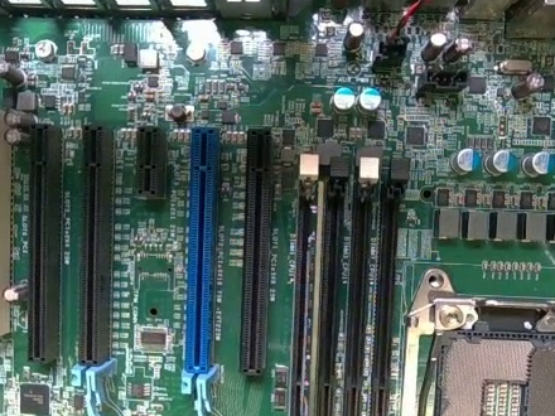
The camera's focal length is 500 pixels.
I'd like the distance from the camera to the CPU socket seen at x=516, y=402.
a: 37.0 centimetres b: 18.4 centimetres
b
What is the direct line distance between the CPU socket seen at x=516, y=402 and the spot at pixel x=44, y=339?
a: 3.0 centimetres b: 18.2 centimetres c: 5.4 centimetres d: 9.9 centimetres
b
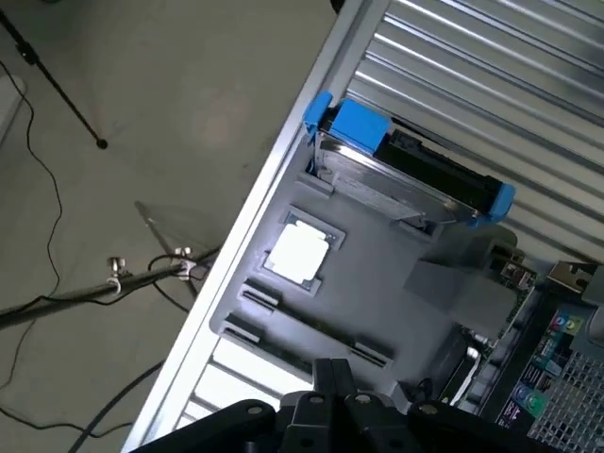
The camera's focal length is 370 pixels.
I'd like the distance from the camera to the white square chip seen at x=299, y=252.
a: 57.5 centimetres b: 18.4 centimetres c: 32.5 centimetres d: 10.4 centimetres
c
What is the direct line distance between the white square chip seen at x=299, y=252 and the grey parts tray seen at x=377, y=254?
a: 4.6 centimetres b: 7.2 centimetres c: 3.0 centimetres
b
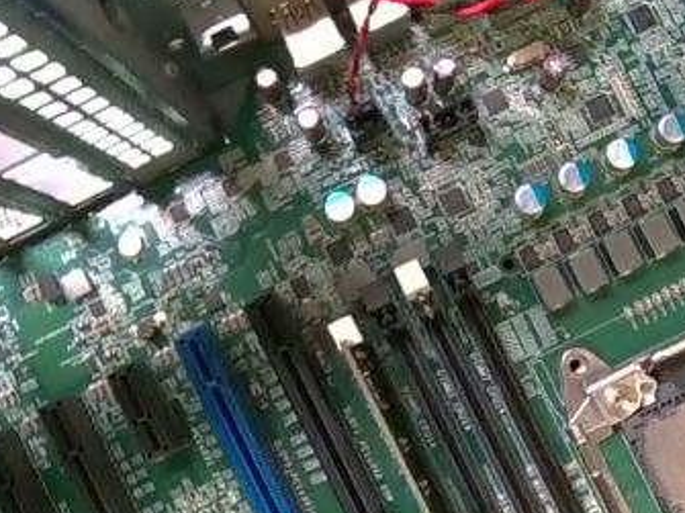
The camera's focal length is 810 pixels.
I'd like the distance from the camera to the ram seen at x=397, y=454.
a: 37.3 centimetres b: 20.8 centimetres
b
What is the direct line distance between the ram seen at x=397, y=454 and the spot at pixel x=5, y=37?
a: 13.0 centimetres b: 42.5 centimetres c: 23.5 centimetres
a
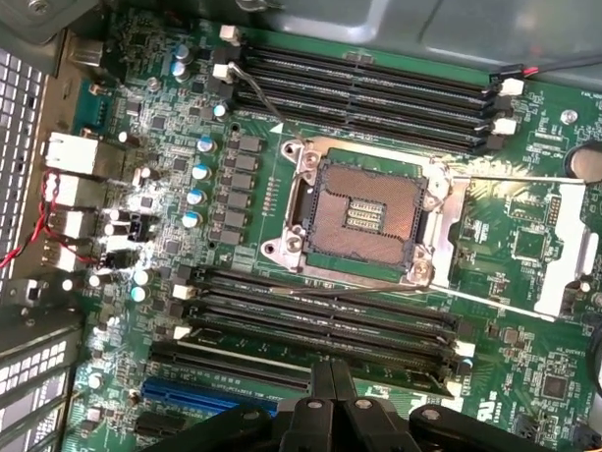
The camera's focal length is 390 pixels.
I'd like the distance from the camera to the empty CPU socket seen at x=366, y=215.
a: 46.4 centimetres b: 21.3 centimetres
b
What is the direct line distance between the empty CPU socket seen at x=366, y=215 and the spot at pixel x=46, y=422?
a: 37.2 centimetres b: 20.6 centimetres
b
